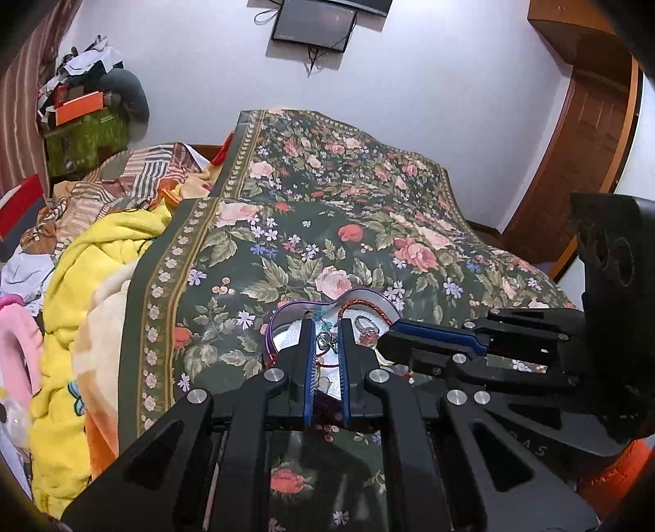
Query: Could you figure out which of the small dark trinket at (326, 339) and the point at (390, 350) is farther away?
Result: the small dark trinket at (326, 339)
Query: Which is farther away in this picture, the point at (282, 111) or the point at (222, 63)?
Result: the point at (222, 63)
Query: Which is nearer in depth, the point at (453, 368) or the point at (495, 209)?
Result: the point at (453, 368)
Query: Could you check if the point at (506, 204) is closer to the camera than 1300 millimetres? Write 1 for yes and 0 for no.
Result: 0
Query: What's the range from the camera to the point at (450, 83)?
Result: 1172 millimetres
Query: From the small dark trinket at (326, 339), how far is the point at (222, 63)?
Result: 1519 millimetres
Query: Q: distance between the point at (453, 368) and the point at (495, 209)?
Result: 2438 millimetres
